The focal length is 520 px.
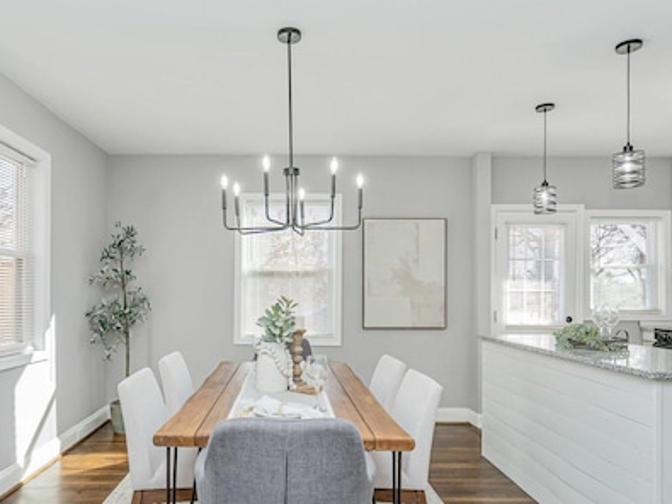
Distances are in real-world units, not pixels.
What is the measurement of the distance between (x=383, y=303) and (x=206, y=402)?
2.85m

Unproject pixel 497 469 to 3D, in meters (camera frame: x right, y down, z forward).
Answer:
(1.12, 1.53, 3.62)

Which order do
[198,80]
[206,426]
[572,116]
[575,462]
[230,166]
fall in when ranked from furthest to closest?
[230,166], [572,116], [198,80], [575,462], [206,426]

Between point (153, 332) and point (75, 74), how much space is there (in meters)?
2.41

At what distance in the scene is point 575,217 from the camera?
5156 millimetres

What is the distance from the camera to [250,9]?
8.09ft

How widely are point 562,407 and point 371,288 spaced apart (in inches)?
89.3

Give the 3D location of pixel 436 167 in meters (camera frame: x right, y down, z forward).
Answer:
(0.93, -0.78, 5.09)

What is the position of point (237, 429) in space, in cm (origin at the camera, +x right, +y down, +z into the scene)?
(-29, 52, 145)

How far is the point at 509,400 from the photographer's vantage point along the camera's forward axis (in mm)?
3501

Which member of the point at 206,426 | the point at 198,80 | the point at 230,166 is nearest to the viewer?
the point at 206,426

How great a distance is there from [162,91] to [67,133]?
1.14 m

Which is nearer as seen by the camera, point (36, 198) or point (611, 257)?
point (36, 198)

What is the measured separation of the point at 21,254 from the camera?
3.33 metres

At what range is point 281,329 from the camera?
7.88 ft

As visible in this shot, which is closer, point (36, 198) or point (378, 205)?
point (36, 198)

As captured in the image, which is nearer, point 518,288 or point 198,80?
point 198,80

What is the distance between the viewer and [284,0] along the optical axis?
7.91 ft

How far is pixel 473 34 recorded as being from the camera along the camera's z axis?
9.23 ft

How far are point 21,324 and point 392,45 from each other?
9.69ft

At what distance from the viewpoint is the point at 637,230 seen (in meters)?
5.32

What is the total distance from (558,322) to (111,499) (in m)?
4.15

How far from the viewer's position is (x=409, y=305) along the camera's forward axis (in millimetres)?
4893
